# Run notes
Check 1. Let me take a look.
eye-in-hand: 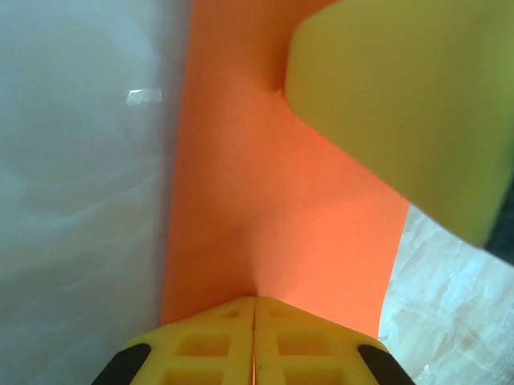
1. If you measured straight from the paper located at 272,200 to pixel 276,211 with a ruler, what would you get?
0.4 centimetres
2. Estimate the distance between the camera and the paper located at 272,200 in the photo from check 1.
8.3 centimetres
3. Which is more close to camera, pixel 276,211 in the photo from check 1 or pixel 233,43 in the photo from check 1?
pixel 233,43 in the photo from check 1
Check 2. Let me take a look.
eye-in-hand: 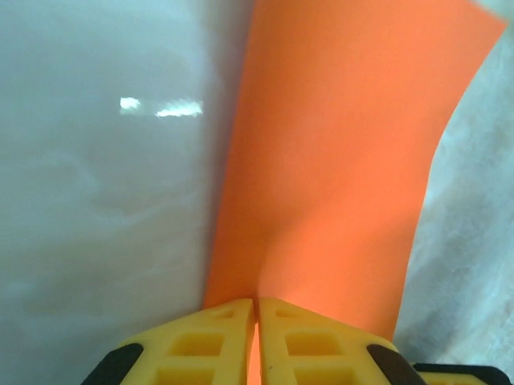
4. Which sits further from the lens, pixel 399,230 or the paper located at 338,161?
pixel 399,230
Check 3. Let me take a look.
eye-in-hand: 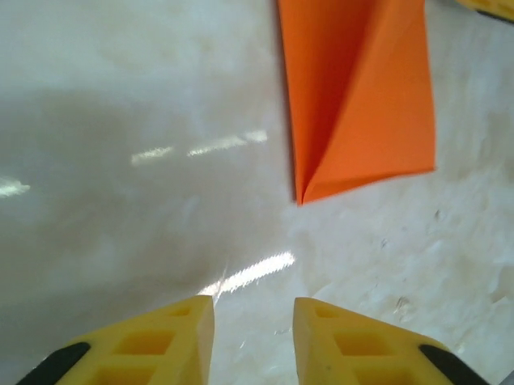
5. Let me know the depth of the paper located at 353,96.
14.7 centimetres
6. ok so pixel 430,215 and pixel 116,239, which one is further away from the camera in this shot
pixel 430,215
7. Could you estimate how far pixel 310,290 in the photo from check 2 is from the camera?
10.4 centimetres
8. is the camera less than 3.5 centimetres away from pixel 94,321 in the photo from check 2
no
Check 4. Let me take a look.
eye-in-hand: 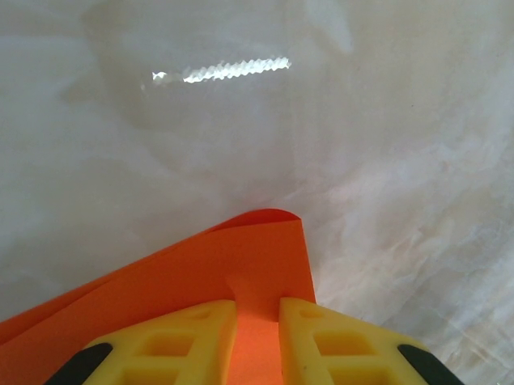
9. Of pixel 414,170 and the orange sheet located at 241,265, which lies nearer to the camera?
the orange sheet located at 241,265
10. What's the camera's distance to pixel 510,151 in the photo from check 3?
21.7 centimetres
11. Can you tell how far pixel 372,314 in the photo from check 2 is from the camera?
13.1 centimetres
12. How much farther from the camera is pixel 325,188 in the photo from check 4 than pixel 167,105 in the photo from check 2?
2.9 centimetres
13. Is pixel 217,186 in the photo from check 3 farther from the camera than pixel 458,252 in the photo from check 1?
no
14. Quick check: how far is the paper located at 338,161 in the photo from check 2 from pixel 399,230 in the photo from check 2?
4.8 centimetres
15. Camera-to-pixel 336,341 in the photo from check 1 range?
6.5 centimetres
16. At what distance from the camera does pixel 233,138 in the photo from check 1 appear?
7.1 centimetres
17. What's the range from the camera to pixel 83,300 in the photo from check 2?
6.5 centimetres
